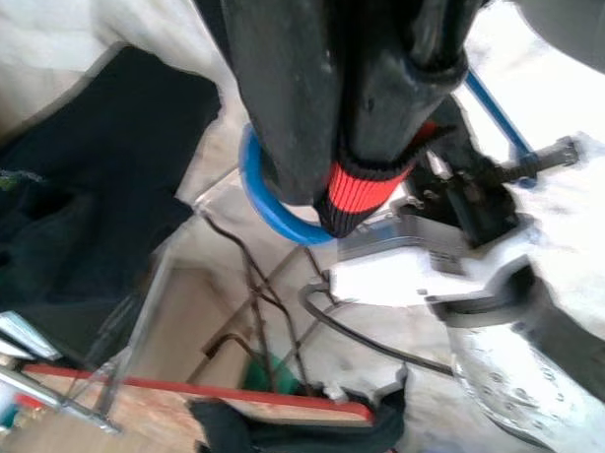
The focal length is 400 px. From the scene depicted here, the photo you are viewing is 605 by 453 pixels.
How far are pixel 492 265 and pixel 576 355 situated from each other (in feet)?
0.222

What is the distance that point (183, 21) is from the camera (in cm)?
93.7

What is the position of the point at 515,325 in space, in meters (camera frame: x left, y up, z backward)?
(-0.107, -0.049, -0.200)

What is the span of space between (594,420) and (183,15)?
1.033 metres

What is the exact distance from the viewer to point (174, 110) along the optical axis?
2.886 ft

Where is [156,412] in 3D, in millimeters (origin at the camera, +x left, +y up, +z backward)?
(395, -501, -1094)

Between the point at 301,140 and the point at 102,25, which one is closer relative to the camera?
the point at 301,140

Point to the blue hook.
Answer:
(270, 208)

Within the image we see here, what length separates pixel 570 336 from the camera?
20.5 centimetres

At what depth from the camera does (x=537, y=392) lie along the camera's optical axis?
0.204 m

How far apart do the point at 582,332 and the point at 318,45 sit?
0.736 feet

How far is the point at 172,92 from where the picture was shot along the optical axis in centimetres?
88.7

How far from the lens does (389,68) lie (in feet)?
0.218

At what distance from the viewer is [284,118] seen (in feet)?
0.262

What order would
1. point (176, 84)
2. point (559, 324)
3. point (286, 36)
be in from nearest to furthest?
point (286, 36)
point (559, 324)
point (176, 84)

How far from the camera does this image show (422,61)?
0.066 metres

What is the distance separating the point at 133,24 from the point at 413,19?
3.672 ft

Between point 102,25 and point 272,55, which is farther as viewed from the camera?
point 102,25
